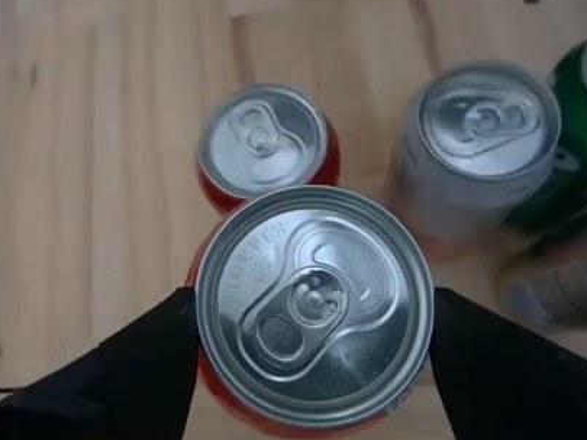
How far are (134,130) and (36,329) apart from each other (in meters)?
0.156

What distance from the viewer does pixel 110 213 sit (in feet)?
1.076

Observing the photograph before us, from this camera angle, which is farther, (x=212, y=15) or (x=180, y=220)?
(x=212, y=15)

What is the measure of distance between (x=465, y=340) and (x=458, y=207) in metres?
0.125

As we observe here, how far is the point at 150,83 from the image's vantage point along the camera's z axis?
359mm

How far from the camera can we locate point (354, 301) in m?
0.106

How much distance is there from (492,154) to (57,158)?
30.1cm

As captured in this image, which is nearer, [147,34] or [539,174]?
[539,174]

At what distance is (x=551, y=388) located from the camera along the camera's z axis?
0.212 ft

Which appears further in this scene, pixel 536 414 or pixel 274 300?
pixel 274 300

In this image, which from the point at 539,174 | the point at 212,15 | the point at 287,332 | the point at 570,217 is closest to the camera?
the point at 287,332

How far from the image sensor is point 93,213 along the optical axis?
12.96 inches

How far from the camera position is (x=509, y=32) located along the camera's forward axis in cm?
34.1

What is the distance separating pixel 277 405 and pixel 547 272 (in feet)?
0.576

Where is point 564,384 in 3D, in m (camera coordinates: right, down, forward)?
(0.037, 0.022, 0.064)

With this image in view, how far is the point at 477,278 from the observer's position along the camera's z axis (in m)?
0.290

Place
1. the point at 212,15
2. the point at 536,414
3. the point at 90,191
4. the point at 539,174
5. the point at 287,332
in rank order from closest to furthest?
the point at 536,414, the point at 287,332, the point at 539,174, the point at 90,191, the point at 212,15

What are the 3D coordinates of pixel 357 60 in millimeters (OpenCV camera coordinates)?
(46, -116, 347)

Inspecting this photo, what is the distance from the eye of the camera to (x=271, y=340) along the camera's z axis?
10.4 centimetres

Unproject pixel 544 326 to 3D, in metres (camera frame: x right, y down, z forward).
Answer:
(0.135, 0.058, 0.257)

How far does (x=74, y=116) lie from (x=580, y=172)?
1.098ft

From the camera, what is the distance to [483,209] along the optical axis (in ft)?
0.652

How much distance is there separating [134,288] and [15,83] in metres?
0.209
